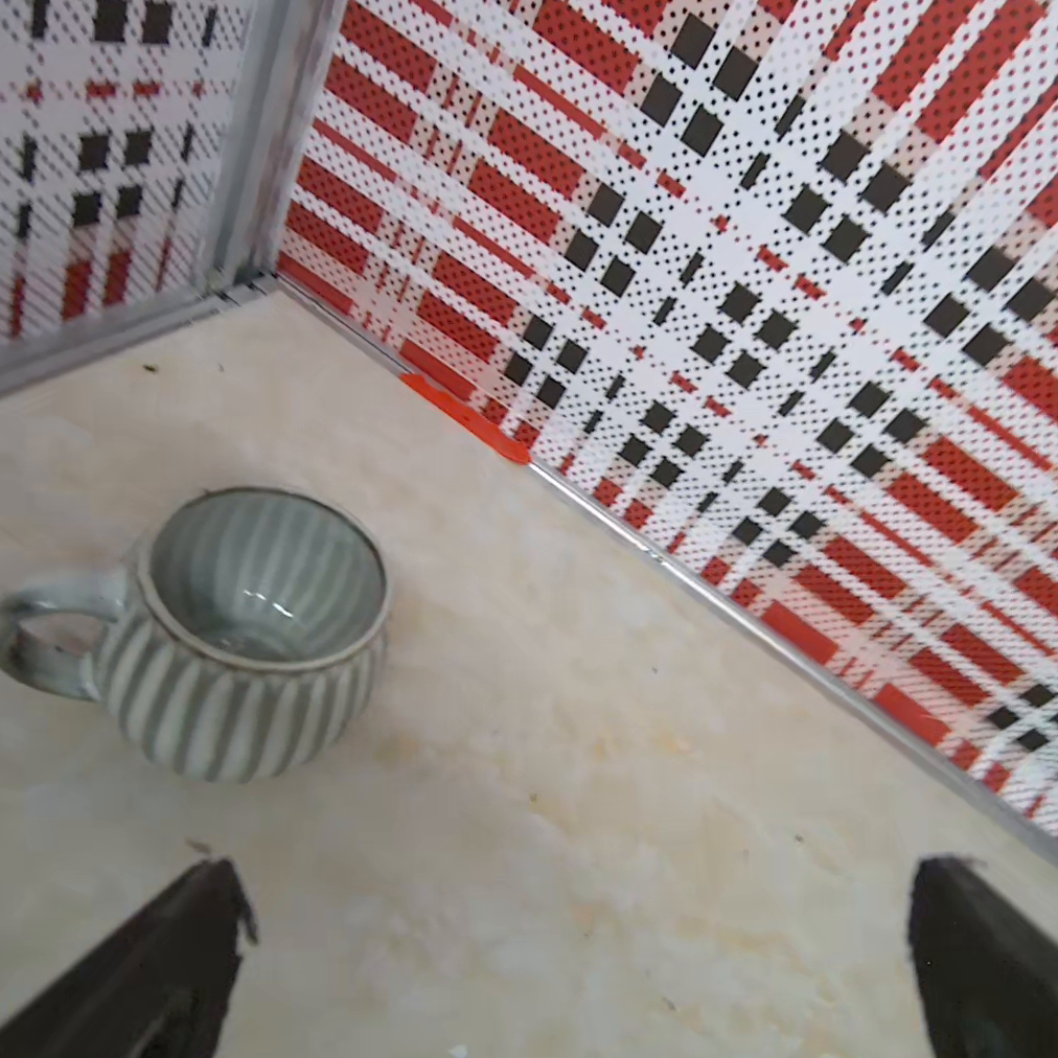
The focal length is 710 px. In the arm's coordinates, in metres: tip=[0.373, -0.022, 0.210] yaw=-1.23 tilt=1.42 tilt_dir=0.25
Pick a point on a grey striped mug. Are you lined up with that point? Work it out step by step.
Grey striped mug: pixel (251, 629)
Where the gripper would land if it went straight down: below the picture
Offset right in the picture: about -0.053 m
Offset up in the picture: about 0.170 m
Picture right, in the arm's axes = (cos(yaw), sin(yaw)) = (cos(-1.23), sin(-1.23)) = (0.334, -0.942)
Picture up, in the arm's axes = (-sin(yaw), cos(yaw)) = (0.942, 0.334)
Move = offset right * picture right + offset up * picture up = -0.053 * (0.334, -0.942) + 0.170 * (0.942, 0.334) = (0.142, 0.107) m
Goal = tip + move = (0.373, -0.022) + (0.142, 0.107) = (0.515, 0.085) m
Length of the move = sqrt(0.142^2 + 0.107^2) = 0.178 m
Lined up (within 0.02 m)? 0.178 >= 0.02, so no
